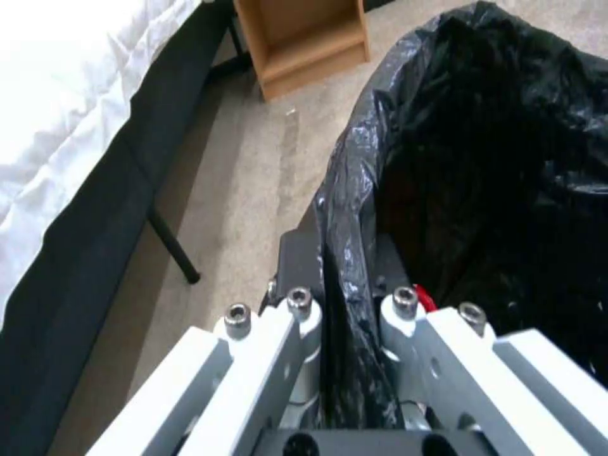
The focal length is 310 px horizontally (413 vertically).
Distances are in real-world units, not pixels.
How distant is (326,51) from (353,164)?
106.6cm

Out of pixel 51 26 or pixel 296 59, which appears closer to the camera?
pixel 51 26

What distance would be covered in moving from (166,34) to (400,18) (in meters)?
0.91

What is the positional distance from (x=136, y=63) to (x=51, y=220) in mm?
276

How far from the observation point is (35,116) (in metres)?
0.34

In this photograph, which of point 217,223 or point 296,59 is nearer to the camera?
point 217,223

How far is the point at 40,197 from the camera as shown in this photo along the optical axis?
335 millimetres

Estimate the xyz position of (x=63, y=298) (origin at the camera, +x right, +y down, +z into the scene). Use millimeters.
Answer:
(-296, 67, 380)

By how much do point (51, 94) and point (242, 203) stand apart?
52.7 cm

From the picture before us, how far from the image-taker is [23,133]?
0.32 metres

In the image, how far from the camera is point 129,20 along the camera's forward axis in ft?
1.71

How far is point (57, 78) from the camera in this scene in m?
0.36

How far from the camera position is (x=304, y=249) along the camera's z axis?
0.364ft

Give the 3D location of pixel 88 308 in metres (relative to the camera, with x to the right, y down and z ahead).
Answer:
(-0.290, 0.083, 0.416)

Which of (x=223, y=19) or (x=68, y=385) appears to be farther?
(x=223, y=19)

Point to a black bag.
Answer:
[482,158]

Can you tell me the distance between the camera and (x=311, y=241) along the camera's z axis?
0.11 m

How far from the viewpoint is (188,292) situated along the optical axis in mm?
737
